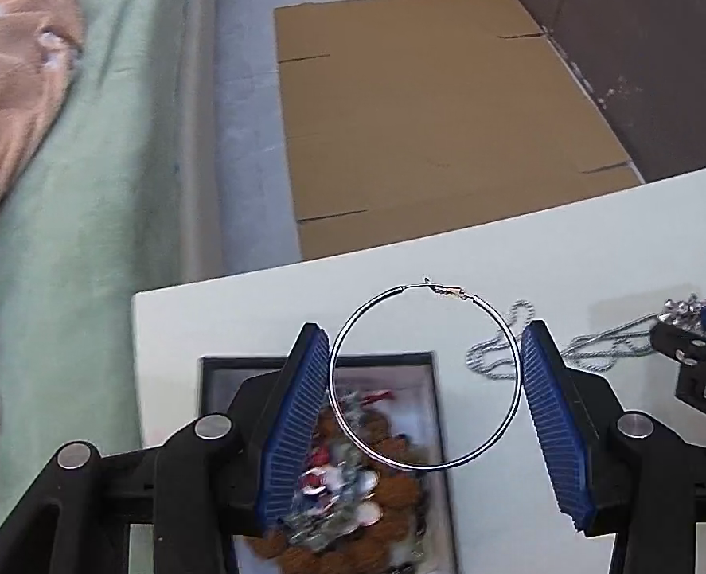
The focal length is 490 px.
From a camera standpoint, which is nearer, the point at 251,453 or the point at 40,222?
the point at 251,453

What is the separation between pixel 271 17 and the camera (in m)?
1.134

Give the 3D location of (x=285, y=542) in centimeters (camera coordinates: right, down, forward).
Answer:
(-3.4, 11.9, 20.5)

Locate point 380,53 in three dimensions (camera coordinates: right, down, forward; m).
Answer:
(0.055, -0.540, 1.048)

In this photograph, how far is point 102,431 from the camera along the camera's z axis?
259 mm

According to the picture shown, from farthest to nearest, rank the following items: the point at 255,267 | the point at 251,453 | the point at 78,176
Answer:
the point at 255,267 → the point at 78,176 → the point at 251,453

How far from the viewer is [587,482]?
69 millimetres

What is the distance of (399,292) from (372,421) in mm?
87

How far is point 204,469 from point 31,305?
0.298m

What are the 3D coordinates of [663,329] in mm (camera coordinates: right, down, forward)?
(175, 30, 240)

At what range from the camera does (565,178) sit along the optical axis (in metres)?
0.872

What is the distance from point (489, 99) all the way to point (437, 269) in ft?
2.686

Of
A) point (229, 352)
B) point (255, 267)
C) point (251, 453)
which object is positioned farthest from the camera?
point (255, 267)

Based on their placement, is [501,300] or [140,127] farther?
[140,127]

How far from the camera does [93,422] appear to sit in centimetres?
26.0

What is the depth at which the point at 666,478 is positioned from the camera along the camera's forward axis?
61 millimetres

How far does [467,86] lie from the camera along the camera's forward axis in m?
0.992

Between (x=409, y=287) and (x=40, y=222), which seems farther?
(x=40, y=222)

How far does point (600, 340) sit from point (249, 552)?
230mm

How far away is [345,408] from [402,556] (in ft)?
0.271

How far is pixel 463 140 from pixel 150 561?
0.891 m

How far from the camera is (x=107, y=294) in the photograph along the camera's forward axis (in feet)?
0.985

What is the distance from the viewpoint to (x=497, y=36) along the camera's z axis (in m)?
1.073
